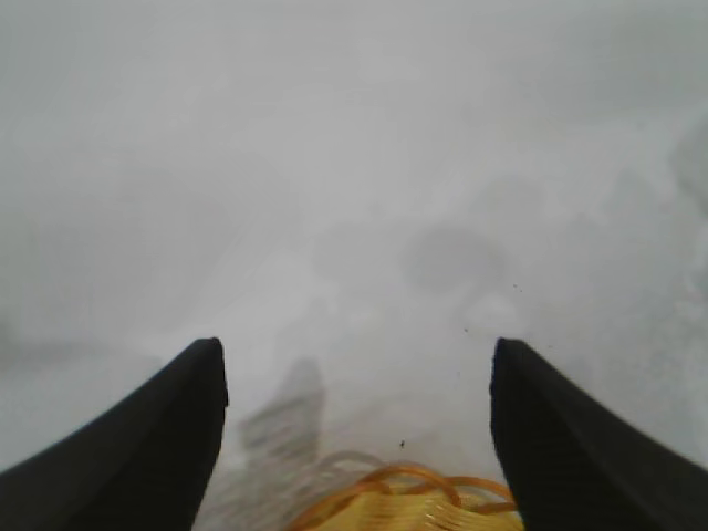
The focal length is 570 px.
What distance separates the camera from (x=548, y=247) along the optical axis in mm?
304

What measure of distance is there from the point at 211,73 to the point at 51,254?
112mm

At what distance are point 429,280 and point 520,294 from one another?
0.049 metres

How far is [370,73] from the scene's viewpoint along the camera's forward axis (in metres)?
0.307

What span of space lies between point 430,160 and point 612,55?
0.172m

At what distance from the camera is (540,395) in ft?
0.316

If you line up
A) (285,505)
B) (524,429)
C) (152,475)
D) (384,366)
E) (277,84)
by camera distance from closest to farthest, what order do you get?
(152,475)
(524,429)
(285,505)
(384,366)
(277,84)

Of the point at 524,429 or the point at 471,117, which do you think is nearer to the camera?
the point at 524,429

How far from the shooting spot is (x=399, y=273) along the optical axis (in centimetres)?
27.2

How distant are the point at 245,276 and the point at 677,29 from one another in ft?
1.201

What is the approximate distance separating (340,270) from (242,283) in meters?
0.045

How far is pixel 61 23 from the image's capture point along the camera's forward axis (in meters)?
0.260

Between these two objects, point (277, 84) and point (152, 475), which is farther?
point (277, 84)

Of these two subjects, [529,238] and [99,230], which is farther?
[529,238]

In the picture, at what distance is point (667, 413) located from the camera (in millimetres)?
291

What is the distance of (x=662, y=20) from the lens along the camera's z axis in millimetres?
413

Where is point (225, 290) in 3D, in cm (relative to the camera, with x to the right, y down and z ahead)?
(-5.8, 1.7, 24.4)

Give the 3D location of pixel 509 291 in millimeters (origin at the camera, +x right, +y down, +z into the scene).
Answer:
(74, 20, 286)

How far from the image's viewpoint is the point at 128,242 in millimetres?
238

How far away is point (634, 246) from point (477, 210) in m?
0.099

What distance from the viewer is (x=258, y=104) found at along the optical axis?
0.279 meters

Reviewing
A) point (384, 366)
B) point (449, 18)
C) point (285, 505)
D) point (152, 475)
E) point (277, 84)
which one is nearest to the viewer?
point (152, 475)

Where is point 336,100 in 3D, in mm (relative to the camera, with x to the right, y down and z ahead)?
(-13, -78, 295)
